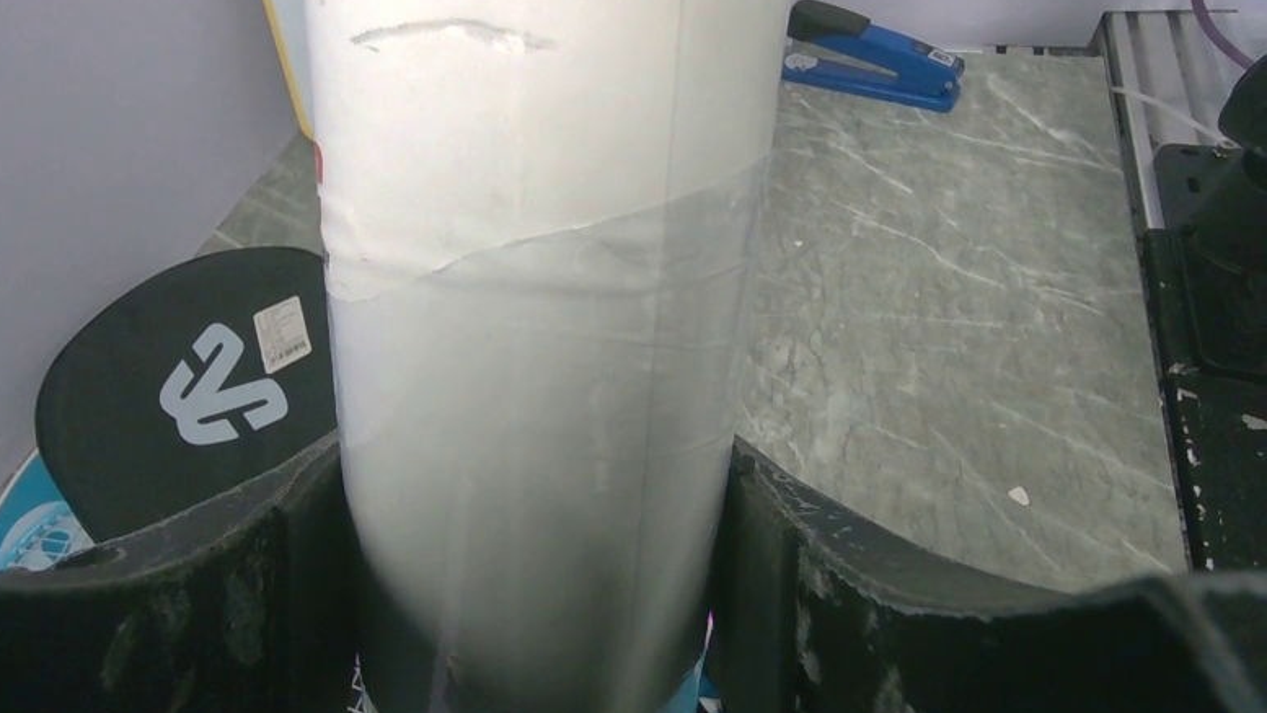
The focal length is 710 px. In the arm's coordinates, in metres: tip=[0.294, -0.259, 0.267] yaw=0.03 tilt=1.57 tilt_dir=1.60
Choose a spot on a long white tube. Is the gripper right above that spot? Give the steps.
Long white tube: pixel (543, 85)
Spot straight below the gripper: (544, 429)
Offset right in the picture ≈ 0.017 m
Offset up in the picture ≈ -0.014 m (as if seen from straight overhead; perspective puts the point's pixel above the landing spot)
Picture right, in the arm's axes = (cos(yaw), sin(yaw)) = (cos(0.03), sin(0.03)) = (1.000, 0.030)
Picture up, in the arm's axes = (-sin(yaw), cos(yaw)) = (-0.030, 1.000)
Move = offset right × picture right + offset up × picture up = 0.017 × (1.000, 0.030) + (-0.014) × (-0.030, 1.000) = (0.017, -0.013) m
Goal = tip + move = (0.294, -0.259) + (0.017, -0.013) = (0.311, -0.272) m
Length of the move = √(0.017² + (-0.013)²) = 0.021 m
Lined up (within 0.02 m)? 0.021 ≥ 0.02, so no
